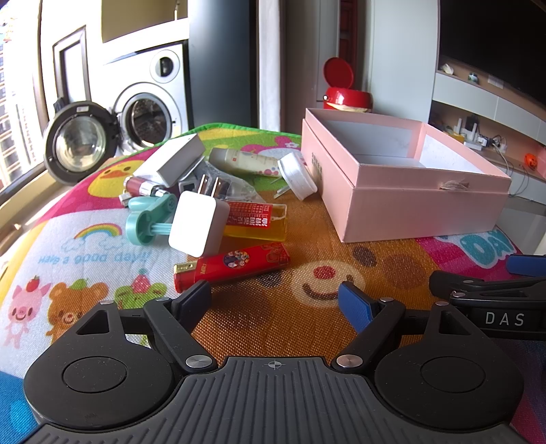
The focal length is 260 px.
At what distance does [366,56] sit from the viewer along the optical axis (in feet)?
4.253

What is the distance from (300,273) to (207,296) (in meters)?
0.072

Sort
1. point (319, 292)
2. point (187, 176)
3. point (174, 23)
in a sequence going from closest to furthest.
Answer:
point (319, 292) < point (187, 176) < point (174, 23)

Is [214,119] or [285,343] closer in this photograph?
[285,343]

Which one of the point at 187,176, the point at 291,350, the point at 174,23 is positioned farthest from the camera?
the point at 174,23

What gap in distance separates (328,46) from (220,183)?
4.471 feet

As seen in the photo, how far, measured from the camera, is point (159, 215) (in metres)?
0.213

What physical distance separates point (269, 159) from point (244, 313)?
20.0 cm

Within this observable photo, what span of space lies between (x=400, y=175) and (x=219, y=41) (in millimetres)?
1195

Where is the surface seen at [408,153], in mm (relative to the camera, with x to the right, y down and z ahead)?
(220, -117, 366)

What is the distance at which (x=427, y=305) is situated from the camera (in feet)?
0.493

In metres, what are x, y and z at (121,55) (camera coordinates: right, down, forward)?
(-0.876, -0.981, 1.031)

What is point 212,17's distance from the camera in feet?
2.896

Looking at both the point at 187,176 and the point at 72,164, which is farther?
the point at 72,164

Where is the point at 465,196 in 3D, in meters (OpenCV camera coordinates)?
(0.177, -0.026, 0.185)

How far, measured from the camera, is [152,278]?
0.172m

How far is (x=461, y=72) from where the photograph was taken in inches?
46.76

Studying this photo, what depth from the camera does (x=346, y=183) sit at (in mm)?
185

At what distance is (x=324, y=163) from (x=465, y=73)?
192.8cm

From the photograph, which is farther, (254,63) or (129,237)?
(254,63)

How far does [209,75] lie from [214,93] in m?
0.099

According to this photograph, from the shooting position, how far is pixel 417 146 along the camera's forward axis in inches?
14.10

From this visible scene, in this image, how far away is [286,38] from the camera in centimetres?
109.8
